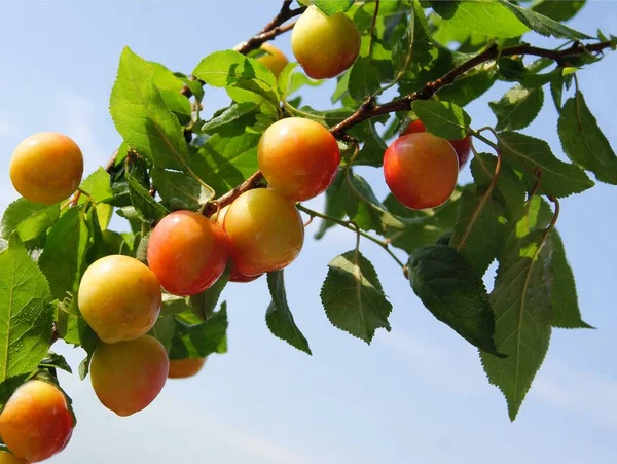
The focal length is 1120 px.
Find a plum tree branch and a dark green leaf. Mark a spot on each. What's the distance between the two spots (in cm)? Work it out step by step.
Plum tree branch: at (422, 94), depth ≈ 39.7 cm
Dark green leaf: at (519, 319), depth ≈ 42.0 cm
Offset in the image plane ≈ 9.1 cm
Depth offset = 42.0 − 39.7 = 2.3 cm
Total distance = √(offset in the image plane² + depth offset²) = √(9.1² + 2.3²) = 9.4 cm
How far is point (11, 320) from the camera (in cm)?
37.7
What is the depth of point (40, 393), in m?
0.380
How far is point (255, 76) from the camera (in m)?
0.389
